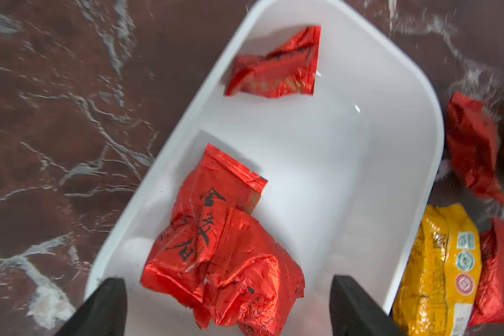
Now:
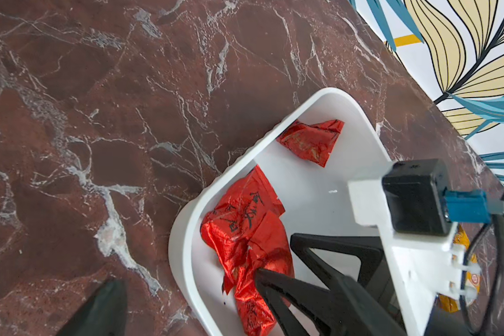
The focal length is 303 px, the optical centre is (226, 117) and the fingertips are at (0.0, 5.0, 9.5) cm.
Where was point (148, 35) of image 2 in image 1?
[0, 35]
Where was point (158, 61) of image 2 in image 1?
[28, 65]
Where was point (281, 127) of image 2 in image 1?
[210, 85]
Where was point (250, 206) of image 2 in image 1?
[202, 214]
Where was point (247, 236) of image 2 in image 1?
[208, 257]
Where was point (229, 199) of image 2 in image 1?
[181, 208]
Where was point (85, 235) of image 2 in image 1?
[16, 318]
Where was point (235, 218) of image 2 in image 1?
[189, 237]
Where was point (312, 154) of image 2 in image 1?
[288, 86]
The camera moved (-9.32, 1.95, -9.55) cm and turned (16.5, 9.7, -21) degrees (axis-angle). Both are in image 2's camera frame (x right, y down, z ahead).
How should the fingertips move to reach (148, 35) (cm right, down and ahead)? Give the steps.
In image 1: (0, 35)
Lens distortion: small
Without the rotation = (0, 35) rotated by (-16.5, -9.7, 21) degrees = (-34, 29)
Disparity in x = -34 - 148 = -182 px
Pixels from centre = -34 - 226 = -260 px
Depth = (focal length * move right - pixels from centre * move ahead) / disparity = (303 * (-9.32) - (-260) * (-9.55)) / (-182) = (-2823.96 - 2483) / (-182) = -5306.96 / (-182) = 29.2 cm
Right of the camera ~ -7.6 cm
Down from the camera ~ -7.4 cm
From the fingertips = (right, down, depth) - fingertips = (-7.6, -7.4, 29.2) - (0.0, 5.0, 9.5) = (-7.6, -12.4, 19.7) cm
Between the fingers? no
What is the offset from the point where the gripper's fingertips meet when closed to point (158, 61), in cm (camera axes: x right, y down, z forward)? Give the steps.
In image 1: (28, 65)
Lens distortion: small
Without the rotation = (28, 65) rotated by (-16.5, -9.7, 21) degrees = (-23, 67)
Disparity in x = -23 - 158 = -181 px
Pixels from centre = -23 - 226 = -249 px
Depth = (focal length * move right - pixels from centre * move ahead) / disparity = (303 * (-9.32) - (-249) * (-9.55)) / (-181) = (-2823.96 - 2377.95) / (-181) = -5201.91 / (-181) = 28.7 cm
Right of the camera ~ -6.5 cm
Down from the camera ~ -5.0 cm
From the fingertips = (right, down, depth) - fingertips = (-6.5, -5.0, 28.7) - (0.0, 5.0, 9.5) = (-6.5, -10.0, 19.2) cm
Between the fingers? no
